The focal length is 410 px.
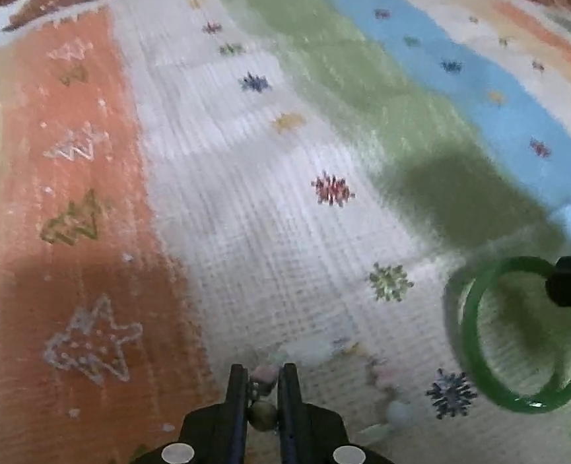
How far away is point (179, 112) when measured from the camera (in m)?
0.25

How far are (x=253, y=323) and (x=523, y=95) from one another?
33.2 cm

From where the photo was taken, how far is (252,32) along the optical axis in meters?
0.33

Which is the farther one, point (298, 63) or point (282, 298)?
point (298, 63)

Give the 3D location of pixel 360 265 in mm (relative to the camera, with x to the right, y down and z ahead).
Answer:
(35, 15, 187)

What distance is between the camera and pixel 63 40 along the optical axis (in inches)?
12.70

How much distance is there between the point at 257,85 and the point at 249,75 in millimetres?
16

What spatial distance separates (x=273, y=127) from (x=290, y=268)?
10.2cm

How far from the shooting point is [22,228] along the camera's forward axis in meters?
0.18

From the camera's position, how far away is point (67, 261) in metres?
0.17

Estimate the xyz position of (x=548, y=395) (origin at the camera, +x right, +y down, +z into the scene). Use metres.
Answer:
(0.124, 0.070, 0.147)

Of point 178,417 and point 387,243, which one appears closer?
point 178,417

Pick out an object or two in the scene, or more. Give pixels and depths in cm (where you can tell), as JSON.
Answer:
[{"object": "pale beaded bracelet", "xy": [377, 375]}, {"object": "striped patterned cloth", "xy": [189, 173], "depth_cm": 21.2}, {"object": "bangle", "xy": [529, 335]}]

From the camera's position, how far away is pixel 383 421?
140 millimetres

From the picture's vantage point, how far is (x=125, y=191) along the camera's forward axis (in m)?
0.20

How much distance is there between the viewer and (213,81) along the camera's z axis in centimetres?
27.4

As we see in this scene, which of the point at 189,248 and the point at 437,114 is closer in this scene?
the point at 189,248

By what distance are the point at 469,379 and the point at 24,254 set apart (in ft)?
0.71
